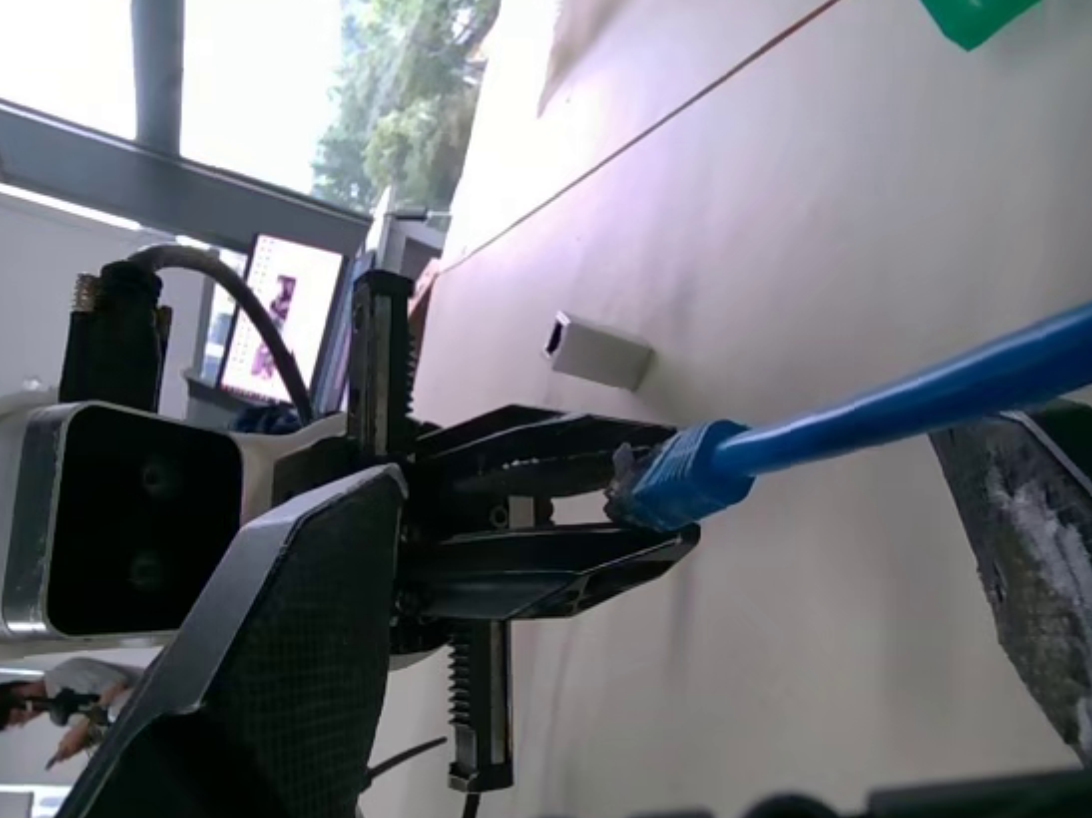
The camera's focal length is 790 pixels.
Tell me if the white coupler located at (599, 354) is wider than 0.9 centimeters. yes
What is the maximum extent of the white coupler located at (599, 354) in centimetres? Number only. 4.0
